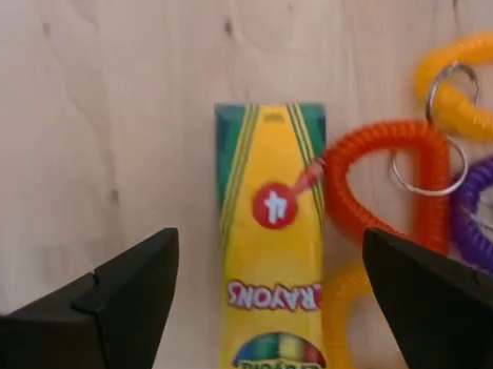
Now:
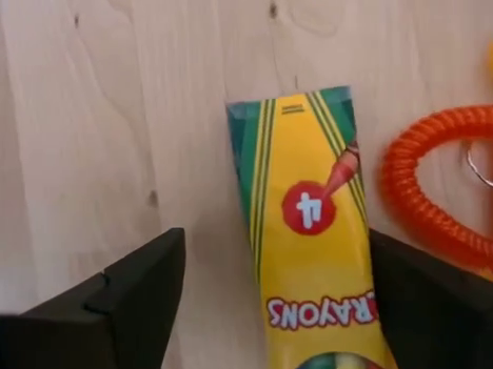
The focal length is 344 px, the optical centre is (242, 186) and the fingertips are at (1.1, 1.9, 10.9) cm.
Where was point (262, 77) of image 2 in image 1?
[217, 87]
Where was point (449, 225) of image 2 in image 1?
[373, 223]
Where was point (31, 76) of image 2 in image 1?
[2, 78]
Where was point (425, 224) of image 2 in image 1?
[353, 222]
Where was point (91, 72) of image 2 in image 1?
[59, 76]
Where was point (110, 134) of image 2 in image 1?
[75, 136]
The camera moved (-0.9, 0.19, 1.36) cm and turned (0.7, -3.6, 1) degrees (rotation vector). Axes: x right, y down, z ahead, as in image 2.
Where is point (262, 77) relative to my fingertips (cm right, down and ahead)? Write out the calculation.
Match in image 1: (217, 87)
Lens distortion: small
With the camera's turn undone = (217, 87) rotated by (-0.7, 3.6, -1) degrees = (237, 92)
Disparity in x = 237 - 262 = -25 px
Pixels from centre = 237 - 242 = -5 px
Depth = (focal length * move right - pixels from centre * move ahead) / disparity = (344 * (-0.9) - (-5) * 1.36) / (-25) = (-309.6 - (-6.8)) / (-25) = -302.8 / (-25) = 12.1 cm
Right of the camera = (x - centre x) * depth / focal length = (262 - 242) * 12.1 / 344 = 0.7 cm
Down from the camera = (y - centre y) * depth / focal length = (77 - 186) * 12.1 / 344 = -3.8 cm
Offset = (right, down, depth) - fingertips = (0.7, -3.8, 12.1) - (1.1, 1.9, 10.9) = (-0.4, -5.7, 1.2) cm
Between the fingers? no
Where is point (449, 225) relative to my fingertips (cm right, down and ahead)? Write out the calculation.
Match in image 1: (373, 223)
Lens distortion: small
With the camera's turn undone = (373, 223) rotated by (-0.7, 3.6, -1) degrees = (399, 226)
Disparity in x = 399 - 449 = -50 px
Pixels from centre = 399 - 242 = 157 px
Depth = (focal length * move right - pixels from centre * move ahead) / disparity = (344 * (-0.9) - 157 * 1.36) / (-50) = (-309.6 - 213.52) / (-50) = -523.12 / (-50) = 10.5 cm
Right of the camera = (x - centre x) * depth / focal length = (449 - 242) * 10.5 / 344 = 6.3 cm
Down from the camera = (y - centre y) * depth / focal length = (225 - 186) * 10.5 / 344 = 1.2 cm
Offset = (right, down, depth) - fingertips = (6.3, 1.2, 10.5) - (1.1, 1.9, 10.9) = (5.2, -0.7, -0.4) cm
Between the fingers? no
